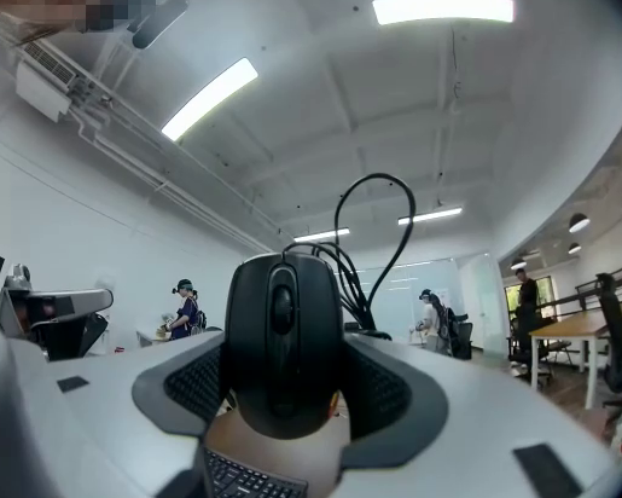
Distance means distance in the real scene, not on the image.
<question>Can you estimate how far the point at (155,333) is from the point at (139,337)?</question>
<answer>0.25 m</answer>
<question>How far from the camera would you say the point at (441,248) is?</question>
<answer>3.77 m</answer>
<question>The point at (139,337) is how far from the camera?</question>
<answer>1.73 m</answer>
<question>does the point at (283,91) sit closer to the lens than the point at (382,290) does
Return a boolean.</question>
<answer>True</answer>
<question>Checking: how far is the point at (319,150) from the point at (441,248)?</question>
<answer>3.38 m</answer>
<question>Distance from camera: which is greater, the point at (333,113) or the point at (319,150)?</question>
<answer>The point at (319,150)</answer>
